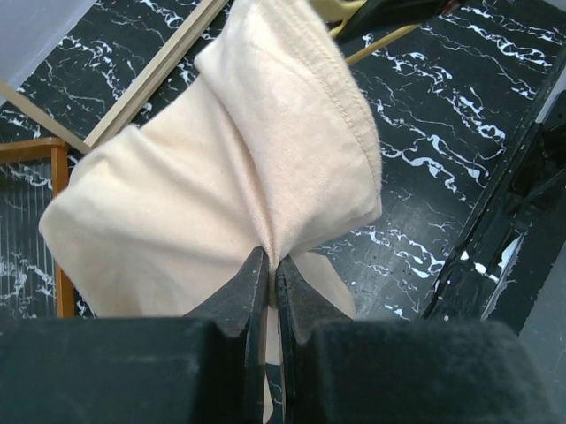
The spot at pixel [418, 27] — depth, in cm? 57.8 centimeters
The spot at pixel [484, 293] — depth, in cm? 49.0 centimeters
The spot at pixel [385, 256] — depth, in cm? 49.9 centimeters
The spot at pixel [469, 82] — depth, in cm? 55.8 centimeters
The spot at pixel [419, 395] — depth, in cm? 2.9 centimeters
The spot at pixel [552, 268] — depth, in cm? 49.6 centimeters
